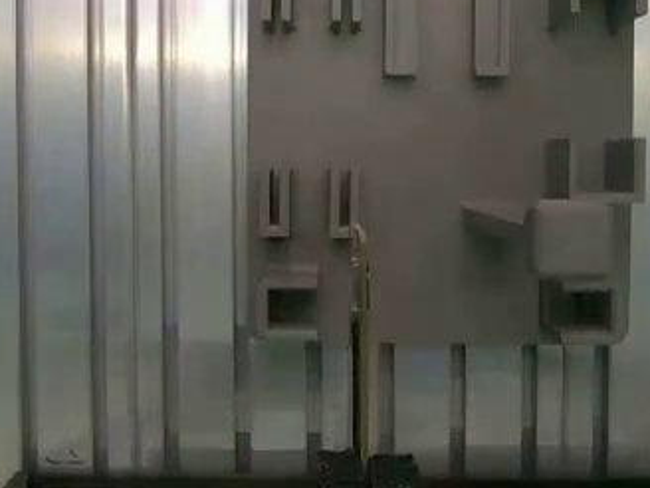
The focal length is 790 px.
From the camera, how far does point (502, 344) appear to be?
1.423 feet

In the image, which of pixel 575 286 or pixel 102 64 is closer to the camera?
pixel 575 286

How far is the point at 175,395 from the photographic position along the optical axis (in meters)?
0.441

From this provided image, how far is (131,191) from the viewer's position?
0.431 meters

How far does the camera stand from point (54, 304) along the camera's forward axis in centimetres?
43.7

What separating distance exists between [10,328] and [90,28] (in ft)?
0.564

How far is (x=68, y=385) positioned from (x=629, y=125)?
0.338m

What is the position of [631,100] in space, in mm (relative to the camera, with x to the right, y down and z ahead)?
(165, -78, 420)

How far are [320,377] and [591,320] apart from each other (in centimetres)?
14.7

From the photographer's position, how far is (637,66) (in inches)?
16.75

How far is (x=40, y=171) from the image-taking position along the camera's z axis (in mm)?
429

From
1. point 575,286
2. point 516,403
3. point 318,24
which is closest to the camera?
point 575,286

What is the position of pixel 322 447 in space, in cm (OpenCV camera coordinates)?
(-0.2, 11.2, 44.4)

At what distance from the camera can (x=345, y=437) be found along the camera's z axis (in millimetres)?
442

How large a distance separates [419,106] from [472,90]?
0.098ft

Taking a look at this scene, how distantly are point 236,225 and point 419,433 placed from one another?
15.3 cm

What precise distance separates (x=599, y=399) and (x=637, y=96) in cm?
16.8

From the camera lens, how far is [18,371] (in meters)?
0.440

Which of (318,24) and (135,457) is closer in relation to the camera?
(318,24)

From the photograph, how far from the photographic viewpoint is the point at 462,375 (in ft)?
1.454

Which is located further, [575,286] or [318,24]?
[318,24]

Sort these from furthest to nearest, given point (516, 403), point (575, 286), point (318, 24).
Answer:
point (516, 403) → point (318, 24) → point (575, 286)

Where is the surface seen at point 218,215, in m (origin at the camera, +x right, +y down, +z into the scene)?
(-0.058, -0.016, 0.432)
